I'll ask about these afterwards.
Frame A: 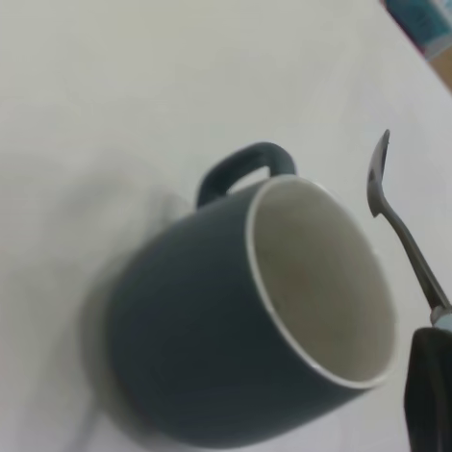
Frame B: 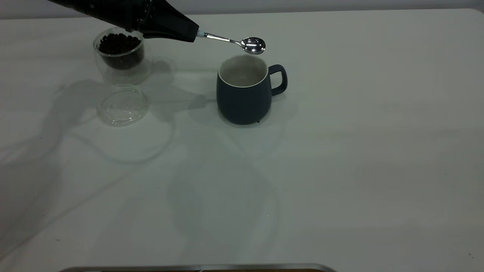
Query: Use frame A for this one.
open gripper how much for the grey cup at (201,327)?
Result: around 4.5 in
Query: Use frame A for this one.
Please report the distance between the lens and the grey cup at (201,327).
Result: around 7.6 in
